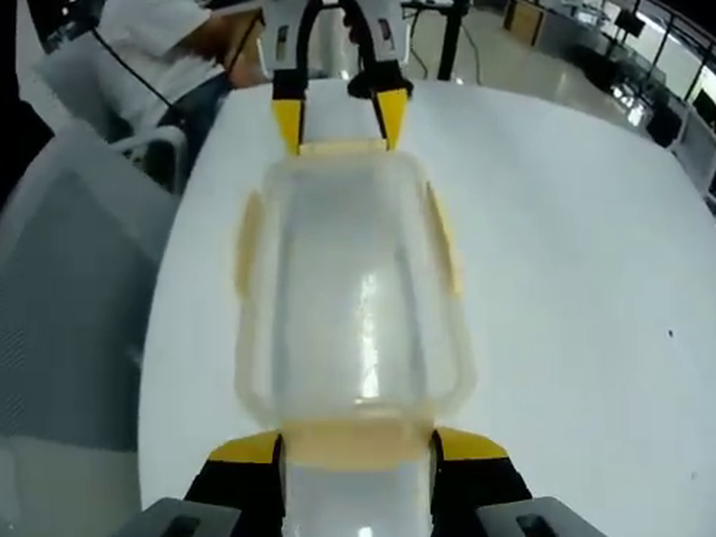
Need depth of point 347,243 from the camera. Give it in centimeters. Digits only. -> 21.4
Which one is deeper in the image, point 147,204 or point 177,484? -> point 147,204
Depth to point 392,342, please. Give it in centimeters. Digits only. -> 18.5
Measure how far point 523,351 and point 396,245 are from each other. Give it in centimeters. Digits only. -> 14.4
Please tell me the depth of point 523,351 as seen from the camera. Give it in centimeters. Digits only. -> 22.9
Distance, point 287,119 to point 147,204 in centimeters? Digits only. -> 21.5
